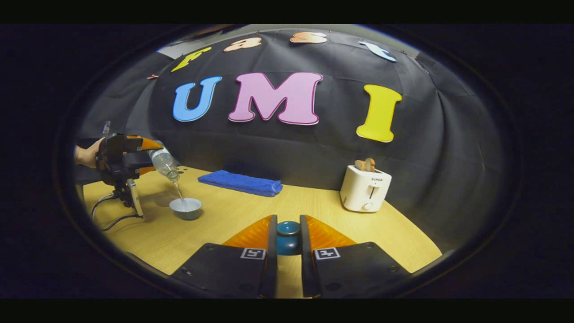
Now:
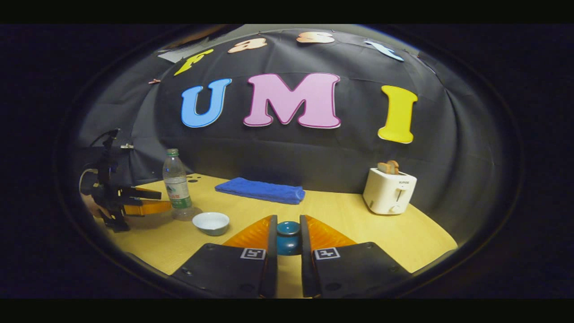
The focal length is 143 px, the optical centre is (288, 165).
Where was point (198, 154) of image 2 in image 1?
[186, 147]
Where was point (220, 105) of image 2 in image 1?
[209, 101]
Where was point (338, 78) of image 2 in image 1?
[321, 77]
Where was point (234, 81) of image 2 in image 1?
[224, 79]
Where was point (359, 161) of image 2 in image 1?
[337, 158]
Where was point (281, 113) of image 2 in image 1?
[263, 109]
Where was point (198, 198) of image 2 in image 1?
[180, 188]
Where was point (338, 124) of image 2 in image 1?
[316, 121]
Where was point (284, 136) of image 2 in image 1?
[264, 131]
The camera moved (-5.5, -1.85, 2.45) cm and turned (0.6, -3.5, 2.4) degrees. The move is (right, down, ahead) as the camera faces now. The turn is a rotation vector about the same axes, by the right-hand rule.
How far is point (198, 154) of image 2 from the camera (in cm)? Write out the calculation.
Match in image 1: (186, 147)
Lens distortion: too large to triangulate
Estimated depth ≈ 69.8 cm
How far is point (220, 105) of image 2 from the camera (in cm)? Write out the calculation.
Match in image 1: (209, 101)
Lens distortion: too large to triangulate
Estimated depth ≈ 59.2 cm
